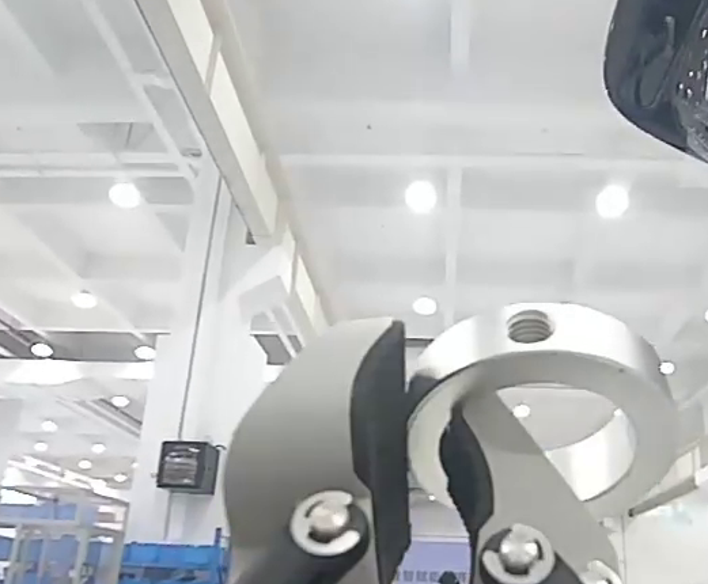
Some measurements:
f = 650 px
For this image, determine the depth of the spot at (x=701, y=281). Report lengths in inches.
260.7 inches

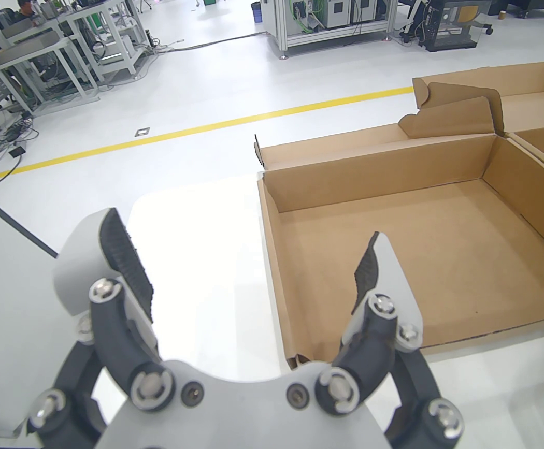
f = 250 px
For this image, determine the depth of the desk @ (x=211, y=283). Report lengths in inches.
12.2 inches

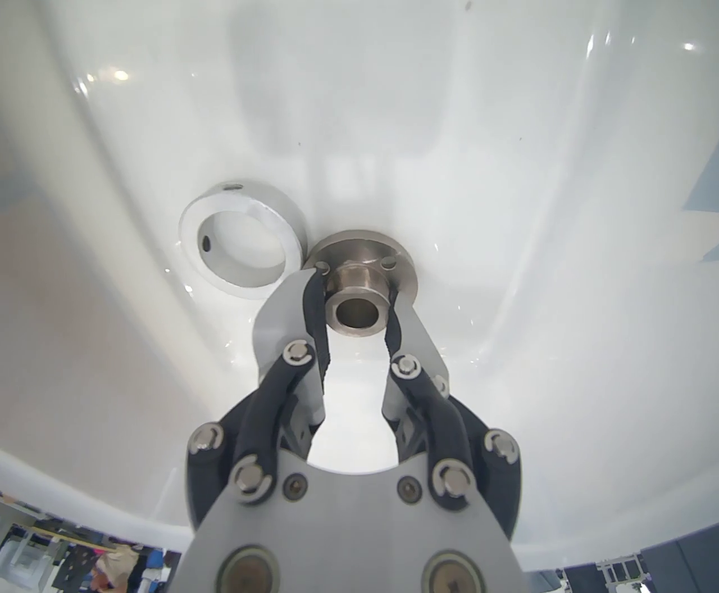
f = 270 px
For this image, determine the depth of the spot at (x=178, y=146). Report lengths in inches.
3.9 inches

